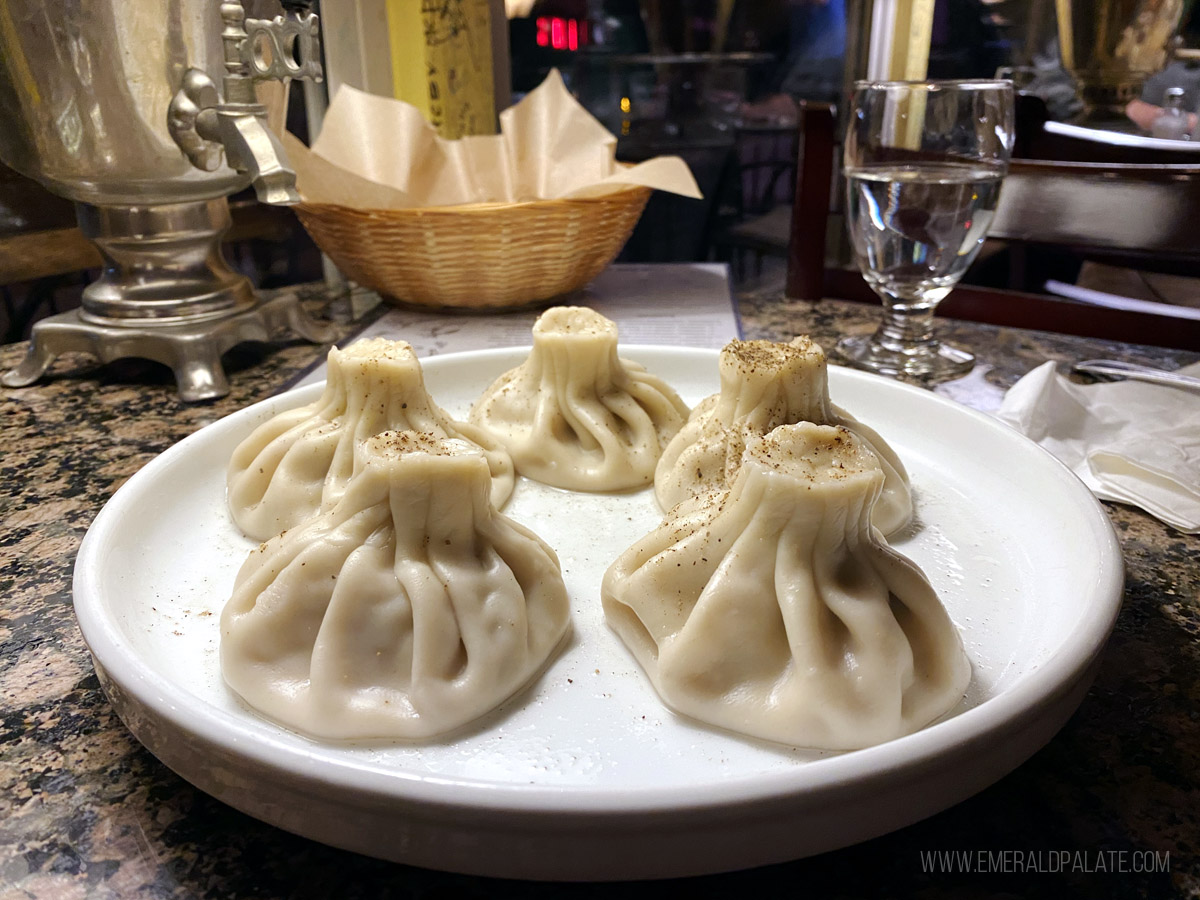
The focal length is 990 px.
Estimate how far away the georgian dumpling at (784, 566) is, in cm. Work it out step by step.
Edges: (753, 440), (893, 740)
True span ≈ 8.7 cm
Apparent span = √((893 - 753)² + (740 - 440)²) = 331 px
Depth = focal length × true span / apparent span = 990 × 8.7 / 331 = 26.0 cm
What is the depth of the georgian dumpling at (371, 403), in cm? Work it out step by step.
Edges: (226, 493), (509, 457)
True span ≈ 10.1 cm
Apparent span = √((509 - 226)² + (493 - 457)²) = 285 px
Depth = focal length × true span / apparent span = 990 × 10.1 / 285 = 35.1 cm
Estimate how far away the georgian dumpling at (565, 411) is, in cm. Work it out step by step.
Edges: (502, 374), (649, 483)
True span ≈ 7.4 cm
Apparent span = √((649 - 502)² + (483 - 374)²) = 183 px
Depth = focal length × true span / apparent span = 990 × 7.4 / 183 = 40.0 cm
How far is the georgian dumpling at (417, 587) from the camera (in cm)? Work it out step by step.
Edges: (220, 617), (570, 617)
True span ≈ 9.4 cm
Apparent span = 570 - 220 = 350 px
Depth = focal length × true span / apparent span = 990 × 9.4 / 350 = 26.6 cm
